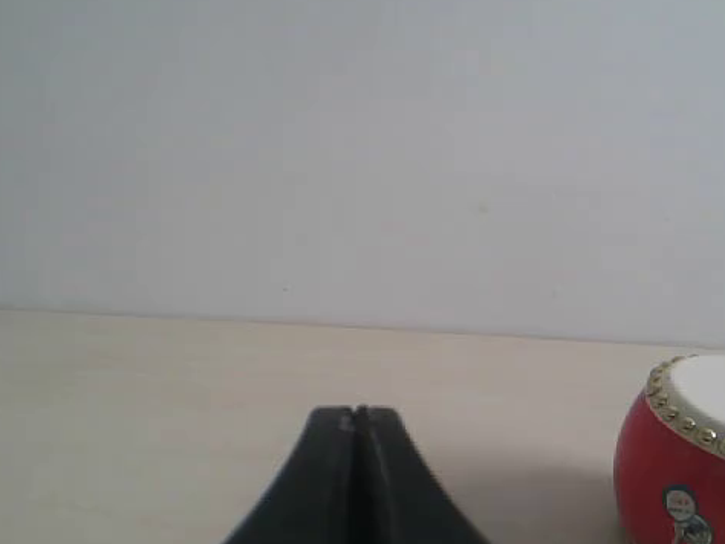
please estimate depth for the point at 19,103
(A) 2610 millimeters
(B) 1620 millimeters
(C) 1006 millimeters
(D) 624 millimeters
D
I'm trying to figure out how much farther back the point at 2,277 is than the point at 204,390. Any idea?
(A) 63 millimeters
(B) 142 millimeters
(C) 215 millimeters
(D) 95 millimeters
D
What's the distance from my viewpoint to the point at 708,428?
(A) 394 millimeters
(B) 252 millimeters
A
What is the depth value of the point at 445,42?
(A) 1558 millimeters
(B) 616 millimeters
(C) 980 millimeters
B
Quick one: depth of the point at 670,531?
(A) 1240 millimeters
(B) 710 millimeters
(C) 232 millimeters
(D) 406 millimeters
D
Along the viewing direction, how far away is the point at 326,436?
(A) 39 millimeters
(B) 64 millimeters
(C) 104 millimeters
C
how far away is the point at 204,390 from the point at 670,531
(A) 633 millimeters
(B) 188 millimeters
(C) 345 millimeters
C
